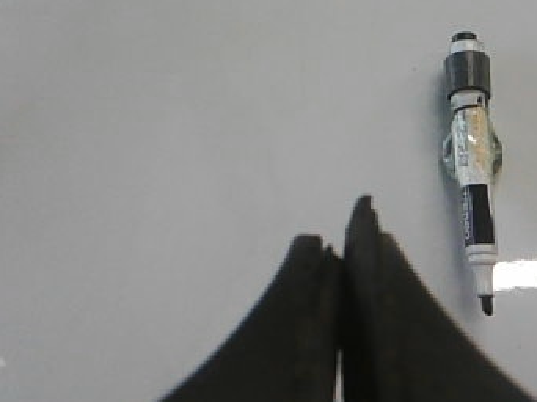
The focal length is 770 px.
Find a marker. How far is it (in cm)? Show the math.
Pixel: (473, 148)
Edges: (472, 33), (472, 270)
Size in pixels = 270 − 33 = 237 px
True size ≈ 11.7 cm
Distance from the camera = focal length × true size ÷ size in pixels = 770 × 11.7 ÷ 237 = 38.0 cm
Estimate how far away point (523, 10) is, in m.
0.412
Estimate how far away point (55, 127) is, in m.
0.420
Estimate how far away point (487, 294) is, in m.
0.346
